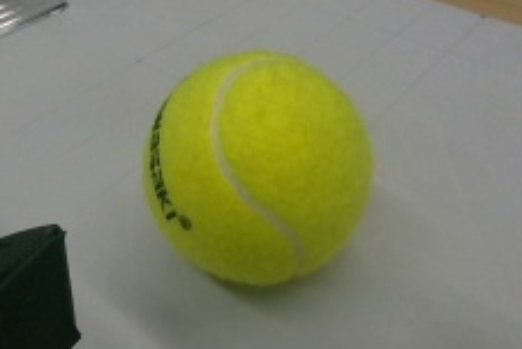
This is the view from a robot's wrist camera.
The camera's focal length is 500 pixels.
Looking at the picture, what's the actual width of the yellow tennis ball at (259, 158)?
approx. 59 millimetres
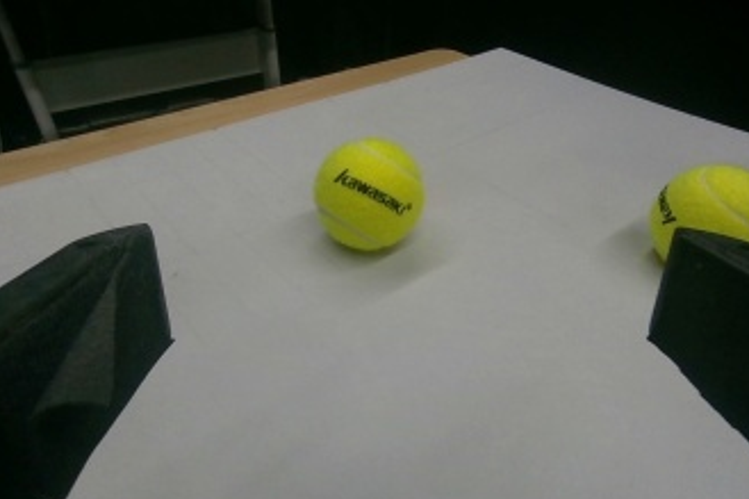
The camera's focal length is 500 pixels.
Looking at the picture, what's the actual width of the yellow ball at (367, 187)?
approx. 62 millimetres
